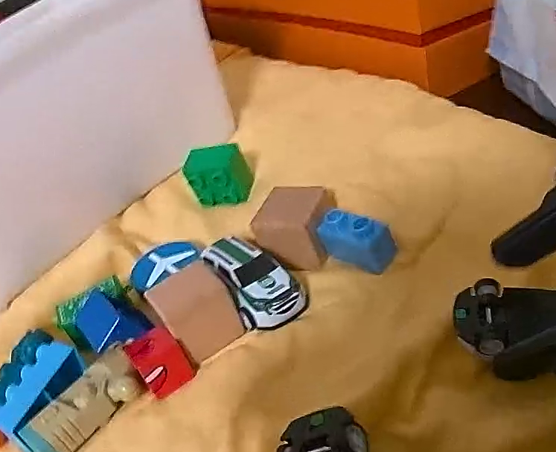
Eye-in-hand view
Prompt: What depth does the camera see the brown cube at (195, 310) at (centimetres)? A rough figure will do. Spell it out.
Response: Twenty-one centimetres

Prompt: Report the point-to-point distance between the yellow cloth at (374, 135) and point (95, 21). (Unit: centimetres) A rough figure will do. Spell it out.
Response: Seventeen centimetres

Prompt: Let me know the depth of the white bin at (31, 150). (Unit: centimetres) A rough figure will do. Spell it out.
Response: Twenty-eight centimetres

Prompt: What's the 3D distance point (243, 130) to point (21, 441) (centimetres)? A rough figure will do. Spell it out.
Response: Twenty-five centimetres

Prompt: how far the green block at (219, 176) from the small blue brick at (356, 240)
(Unit: centimetres) A rough figure will do. Spell it out.
Response: Ten centimetres

